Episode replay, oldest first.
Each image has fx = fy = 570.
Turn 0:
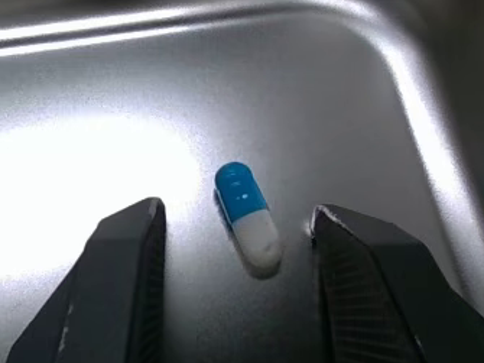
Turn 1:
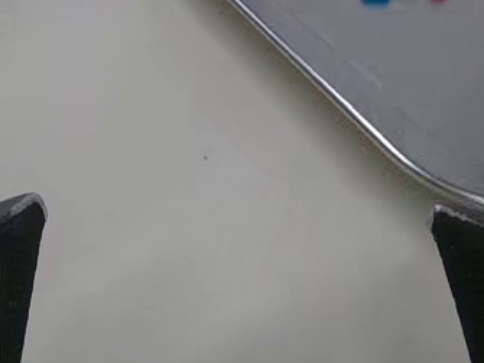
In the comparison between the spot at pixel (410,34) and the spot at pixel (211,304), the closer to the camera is the spot at pixel (211,304).
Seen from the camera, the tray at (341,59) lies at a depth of 17.6 centimeters.
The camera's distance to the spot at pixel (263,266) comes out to 15.9 centimeters.
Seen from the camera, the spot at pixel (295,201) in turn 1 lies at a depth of 17.1 centimeters.
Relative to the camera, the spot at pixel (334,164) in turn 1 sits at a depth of 17.7 centimeters.
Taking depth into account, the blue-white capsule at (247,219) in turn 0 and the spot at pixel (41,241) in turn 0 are 3.8 centimeters apart.
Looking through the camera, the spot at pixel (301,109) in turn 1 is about 19.3 centimeters away.
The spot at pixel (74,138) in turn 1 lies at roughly 19.8 centimeters from the camera.
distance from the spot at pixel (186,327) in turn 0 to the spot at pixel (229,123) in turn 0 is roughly 4.0 centimeters
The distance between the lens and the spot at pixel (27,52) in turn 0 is 11.3 centimeters.
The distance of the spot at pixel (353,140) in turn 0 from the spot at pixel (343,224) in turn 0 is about 3.2 centimeters.
